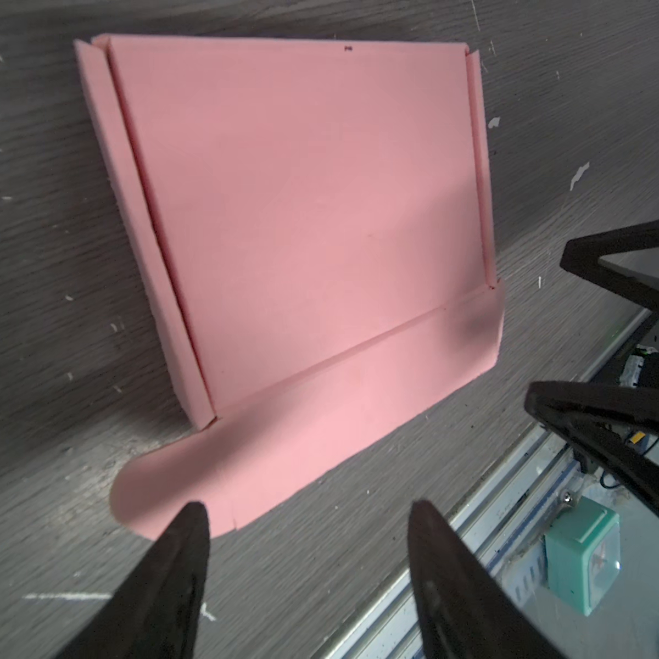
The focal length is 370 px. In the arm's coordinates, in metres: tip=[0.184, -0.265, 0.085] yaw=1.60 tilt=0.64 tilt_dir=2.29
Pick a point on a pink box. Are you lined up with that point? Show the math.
Pink box: pixel (296, 158)
Where the gripper would land if it went straight down: (251, 471)
Offset right in the picture: about 0.018 m
Offset up in the picture: about 0.097 m
Picture right, in the arm's axes = (cos(yaw), sin(yaw)) = (cos(1.60), sin(1.60)) = (-0.029, 1.000)
Picture up, in the arm's axes = (-sin(yaw), cos(yaw)) = (-1.000, -0.029)
Move = offset right * picture right + offset up * picture up = 0.018 * (-0.029, 1.000) + 0.097 * (-1.000, -0.029) = (-0.098, 0.015) m
Target = tip + move = (0.184, -0.265) + (-0.098, 0.015) = (0.086, -0.250) m
Distance to move = sqrt((-0.098)^2 + 0.015^2) = 0.099 m
Lined up (within 0.02 m)? 0.099 >= 0.02, so no
